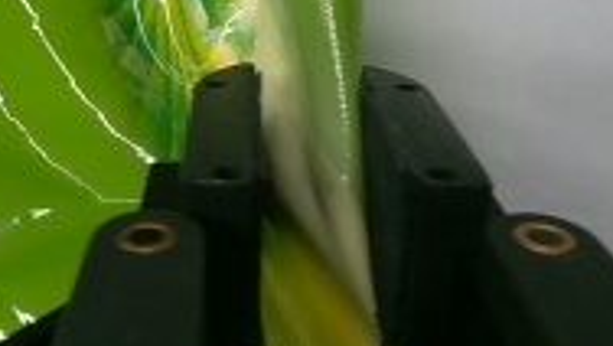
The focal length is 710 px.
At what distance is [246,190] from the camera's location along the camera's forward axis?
78 mm

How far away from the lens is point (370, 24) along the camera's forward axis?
0.14m

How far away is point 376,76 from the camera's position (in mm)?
96

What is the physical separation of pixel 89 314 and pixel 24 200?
39 millimetres

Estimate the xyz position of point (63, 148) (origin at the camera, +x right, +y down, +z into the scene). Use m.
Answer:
(-0.035, -0.003, 0.099)

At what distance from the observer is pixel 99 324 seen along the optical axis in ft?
0.20

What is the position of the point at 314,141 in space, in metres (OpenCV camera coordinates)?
(0.001, -0.004, 0.094)

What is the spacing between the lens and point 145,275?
6.7 cm

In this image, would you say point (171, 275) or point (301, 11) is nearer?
point (171, 275)

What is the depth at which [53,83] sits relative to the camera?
0.342 feet

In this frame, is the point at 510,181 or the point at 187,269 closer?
the point at 187,269

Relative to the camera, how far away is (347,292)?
88 millimetres

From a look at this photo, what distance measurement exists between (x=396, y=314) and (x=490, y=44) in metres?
0.07

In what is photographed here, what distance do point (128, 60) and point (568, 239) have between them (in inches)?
2.73

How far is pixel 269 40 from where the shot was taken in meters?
0.10

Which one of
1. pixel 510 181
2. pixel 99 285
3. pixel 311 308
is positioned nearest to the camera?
pixel 99 285

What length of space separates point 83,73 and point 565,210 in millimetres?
78

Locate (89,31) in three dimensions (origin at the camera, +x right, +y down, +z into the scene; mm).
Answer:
(-35, -23, 111)

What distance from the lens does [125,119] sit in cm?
10.2

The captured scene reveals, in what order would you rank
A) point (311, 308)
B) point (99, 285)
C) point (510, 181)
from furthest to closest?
point (510, 181)
point (311, 308)
point (99, 285)

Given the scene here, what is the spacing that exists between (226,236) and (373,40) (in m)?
0.07
